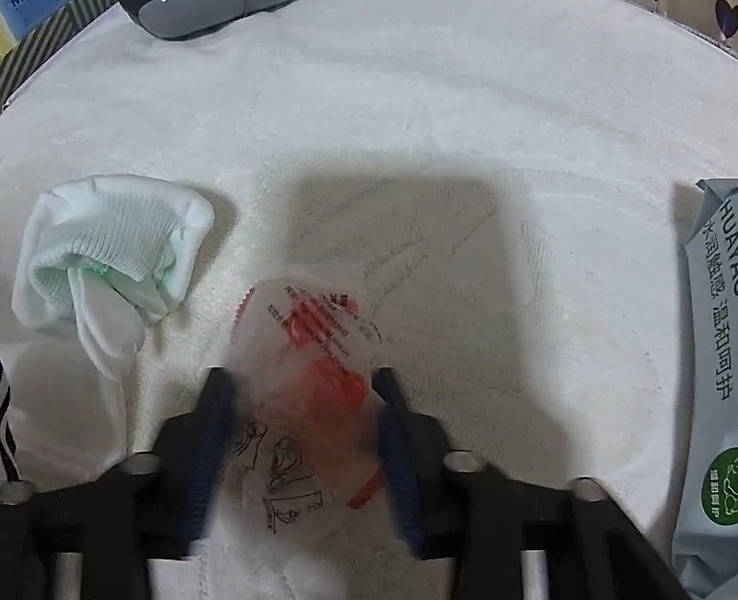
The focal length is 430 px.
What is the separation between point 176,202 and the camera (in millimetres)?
129

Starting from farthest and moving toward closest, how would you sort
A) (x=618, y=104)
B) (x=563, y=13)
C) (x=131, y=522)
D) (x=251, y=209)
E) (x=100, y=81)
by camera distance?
(x=563, y=13)
(x=100, y=81)
(x=618, y=104)
(x=251, y=209)
(x=131, y=522)

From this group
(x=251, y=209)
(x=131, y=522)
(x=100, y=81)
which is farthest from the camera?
(x=100, y=81)

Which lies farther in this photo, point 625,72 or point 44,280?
point 625,72

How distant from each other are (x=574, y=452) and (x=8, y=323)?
229mm

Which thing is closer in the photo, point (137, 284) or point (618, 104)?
point (137, 284)

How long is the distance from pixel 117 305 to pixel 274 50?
0.182 meters

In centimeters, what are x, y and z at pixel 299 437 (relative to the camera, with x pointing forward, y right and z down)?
(10.2, -1.6, 3.4)

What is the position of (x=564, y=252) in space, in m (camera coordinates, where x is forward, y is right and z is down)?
(0.155, 0.076, -0.017)

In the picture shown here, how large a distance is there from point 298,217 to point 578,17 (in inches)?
10.18

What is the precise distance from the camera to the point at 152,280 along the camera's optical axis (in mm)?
124

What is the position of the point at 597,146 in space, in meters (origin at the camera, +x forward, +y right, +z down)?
(0.179, 0.113, -0.070)

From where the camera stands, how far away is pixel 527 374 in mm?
135

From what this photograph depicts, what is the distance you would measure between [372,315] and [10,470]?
0.118 meters

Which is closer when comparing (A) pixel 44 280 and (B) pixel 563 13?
(A) pixel 44 280

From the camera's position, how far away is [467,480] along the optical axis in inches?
3.09

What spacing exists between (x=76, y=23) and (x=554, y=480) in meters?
0.481

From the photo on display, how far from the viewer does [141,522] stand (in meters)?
0.062

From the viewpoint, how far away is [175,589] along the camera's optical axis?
10.3 cm

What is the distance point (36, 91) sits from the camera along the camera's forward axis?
0.729 feet

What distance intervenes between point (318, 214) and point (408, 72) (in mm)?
101

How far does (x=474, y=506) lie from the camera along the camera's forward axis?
0.072 metres

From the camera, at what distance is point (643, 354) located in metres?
0.136
